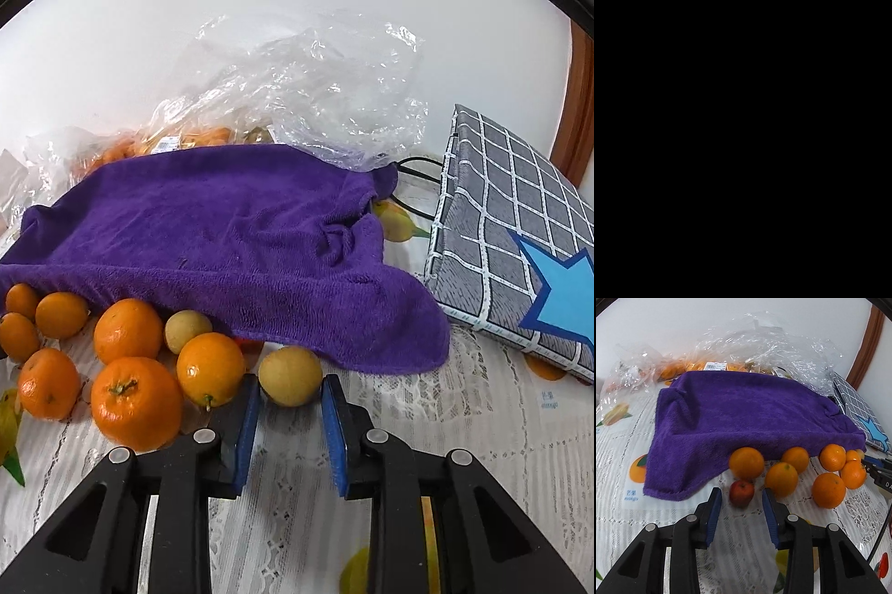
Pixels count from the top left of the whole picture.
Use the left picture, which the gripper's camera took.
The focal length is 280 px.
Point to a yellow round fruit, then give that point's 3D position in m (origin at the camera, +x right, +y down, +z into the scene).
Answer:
(291, 375), at (-0.002, 0.030, 0.107)

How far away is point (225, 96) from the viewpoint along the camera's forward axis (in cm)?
32.4

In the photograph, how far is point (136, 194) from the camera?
0.270 metres

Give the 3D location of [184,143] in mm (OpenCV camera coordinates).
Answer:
(-149, -211, 319)

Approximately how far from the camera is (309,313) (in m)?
0.122

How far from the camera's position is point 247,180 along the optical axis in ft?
0.872

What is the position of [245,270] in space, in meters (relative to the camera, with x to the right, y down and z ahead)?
(-0.031, -0.016, 0.171)

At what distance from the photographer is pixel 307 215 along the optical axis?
21.4 centimetres

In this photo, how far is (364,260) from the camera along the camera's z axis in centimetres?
13.7

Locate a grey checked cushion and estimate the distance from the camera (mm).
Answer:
[528,237], 179 mm

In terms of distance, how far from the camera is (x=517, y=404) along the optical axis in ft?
0.359

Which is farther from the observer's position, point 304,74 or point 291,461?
point 304,74

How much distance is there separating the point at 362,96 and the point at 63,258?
1.093 feet

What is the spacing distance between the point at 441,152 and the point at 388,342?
0.413 meters

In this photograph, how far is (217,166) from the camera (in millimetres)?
274

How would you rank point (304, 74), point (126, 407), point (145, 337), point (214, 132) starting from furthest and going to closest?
point (214, 132)
point (304, 74)
point (145, 337)
point (126, 407)

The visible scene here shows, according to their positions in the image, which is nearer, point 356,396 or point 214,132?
point 356,396

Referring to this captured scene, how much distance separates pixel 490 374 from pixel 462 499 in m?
0.099

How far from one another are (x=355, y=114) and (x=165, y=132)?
28.5 centimetres
